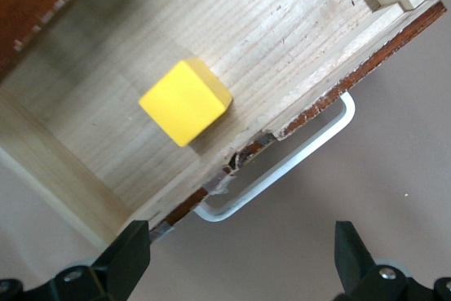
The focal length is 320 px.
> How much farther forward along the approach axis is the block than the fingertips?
7.9cm.
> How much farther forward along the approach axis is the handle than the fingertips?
10.7cm.
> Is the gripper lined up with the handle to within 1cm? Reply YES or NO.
NO.
